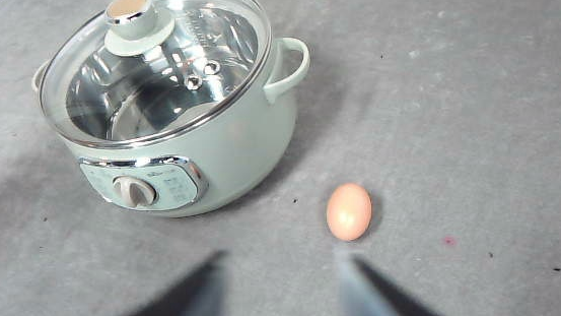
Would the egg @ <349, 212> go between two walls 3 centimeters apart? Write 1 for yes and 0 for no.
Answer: 0
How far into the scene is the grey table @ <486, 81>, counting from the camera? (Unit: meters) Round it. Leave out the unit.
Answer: 0.52
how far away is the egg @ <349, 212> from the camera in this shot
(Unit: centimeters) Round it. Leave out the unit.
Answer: 42
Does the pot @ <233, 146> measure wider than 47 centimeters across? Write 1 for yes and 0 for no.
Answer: 0
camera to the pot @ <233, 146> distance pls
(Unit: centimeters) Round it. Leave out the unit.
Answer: 42
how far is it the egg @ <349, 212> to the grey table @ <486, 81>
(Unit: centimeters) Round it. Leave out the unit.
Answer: 24
